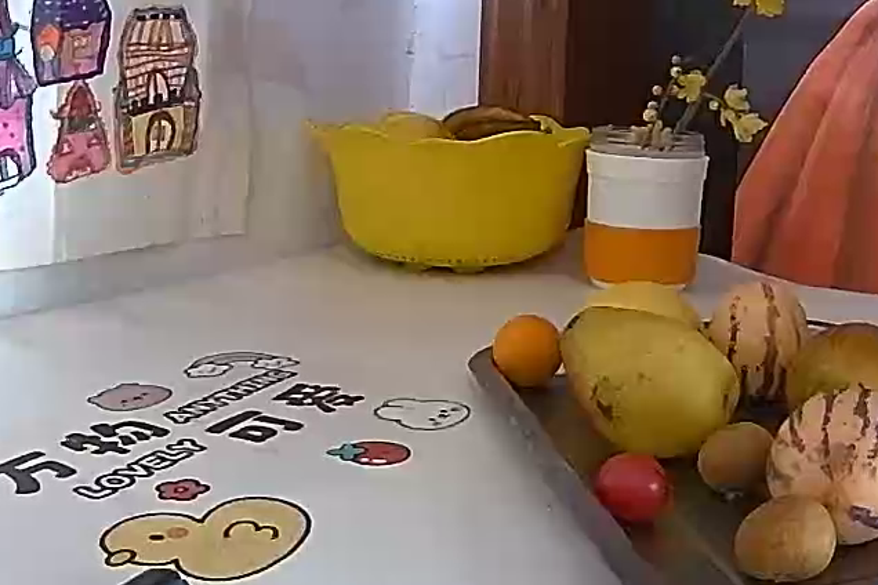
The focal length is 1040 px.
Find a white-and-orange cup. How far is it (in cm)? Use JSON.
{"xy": [645, 209], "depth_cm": 67.5}
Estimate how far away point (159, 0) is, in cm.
58.8
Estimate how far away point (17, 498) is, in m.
0.326
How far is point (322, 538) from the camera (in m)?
0.319
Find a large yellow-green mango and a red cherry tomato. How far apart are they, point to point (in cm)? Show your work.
Large yellow-green mango: pixel (648, 381), depth: about 37.9 cm
Red cherry tomato: pixel (631, 487), depth: about 33.4 cm
Gap in the image plane: about 3.4 cm
Depth gap = 37.9 - 33.4 = 4.5 cm
Total distance = sqrt(gap in the image plane^2 + depth gap^2) = sqrt(3.4^2 + 4.5^2) = 5.6 cm
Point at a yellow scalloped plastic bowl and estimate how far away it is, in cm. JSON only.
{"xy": [445, 191], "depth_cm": 68.1}
